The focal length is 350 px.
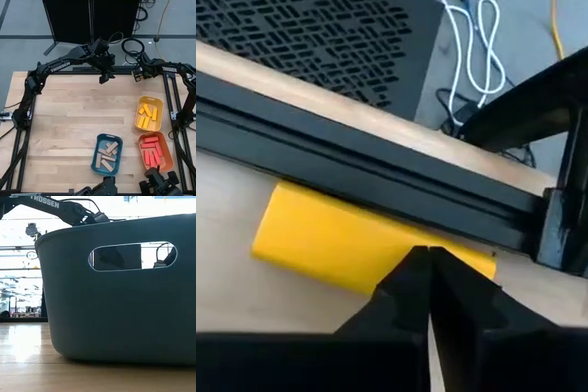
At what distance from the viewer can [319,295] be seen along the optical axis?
11.4 centimetres

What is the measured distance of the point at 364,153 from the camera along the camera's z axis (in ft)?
0.342

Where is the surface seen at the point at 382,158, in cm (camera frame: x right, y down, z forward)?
(-0.3, -1.1, 10.5)

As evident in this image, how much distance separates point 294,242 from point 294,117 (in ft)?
0.118

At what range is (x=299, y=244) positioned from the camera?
0.103m

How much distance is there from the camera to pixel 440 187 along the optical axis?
113 mm

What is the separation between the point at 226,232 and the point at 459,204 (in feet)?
0.240

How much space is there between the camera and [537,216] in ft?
0.375

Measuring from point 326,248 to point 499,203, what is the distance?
5.6 centimetres

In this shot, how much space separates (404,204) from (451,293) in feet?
0.125

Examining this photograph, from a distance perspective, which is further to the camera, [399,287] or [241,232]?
[241,232]

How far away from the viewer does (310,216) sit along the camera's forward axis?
103mm

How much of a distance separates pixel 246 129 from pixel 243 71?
23 mm

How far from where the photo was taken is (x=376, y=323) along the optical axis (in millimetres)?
62

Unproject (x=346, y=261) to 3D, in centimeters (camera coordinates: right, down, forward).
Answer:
(-1.4, 1.9, 10.6)

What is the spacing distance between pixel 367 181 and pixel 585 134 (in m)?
0.069

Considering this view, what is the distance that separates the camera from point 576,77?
0.410 feet

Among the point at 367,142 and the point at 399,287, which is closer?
the point at 399,287

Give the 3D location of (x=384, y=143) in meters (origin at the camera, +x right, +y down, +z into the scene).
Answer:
(-0.002, -0.016, 0.105)

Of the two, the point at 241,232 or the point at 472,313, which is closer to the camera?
the point at 472,313

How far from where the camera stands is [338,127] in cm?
10.2
